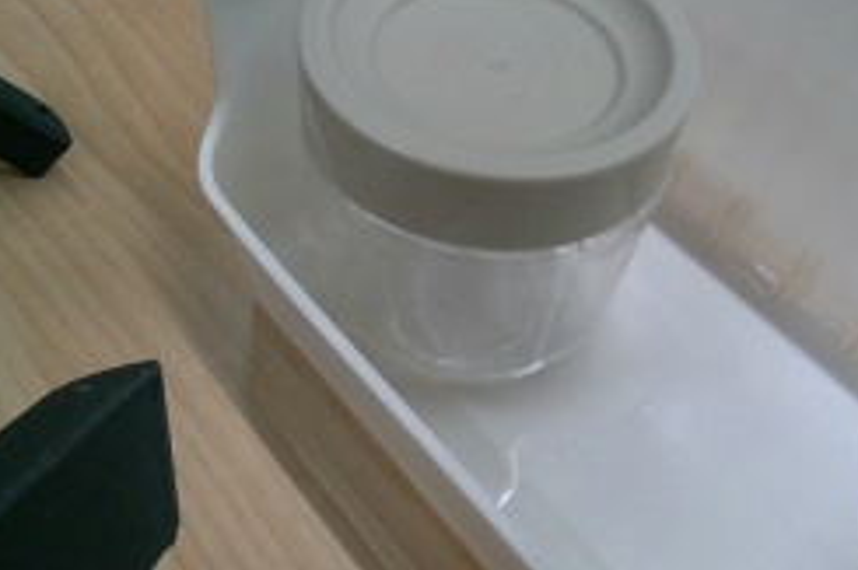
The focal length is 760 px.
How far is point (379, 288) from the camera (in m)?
0.17
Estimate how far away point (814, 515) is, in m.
0.20
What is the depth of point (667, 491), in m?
0.20
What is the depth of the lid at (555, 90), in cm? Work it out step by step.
True span ≈ 7.2 cm
Edges: (306, 90), (691, 90)
Span in pixels = 691 − 306 = 385 px
Depth = focal length × true span ÷ span in pixels = 760 × 7.2 ÷ 385 = 14.2 cm
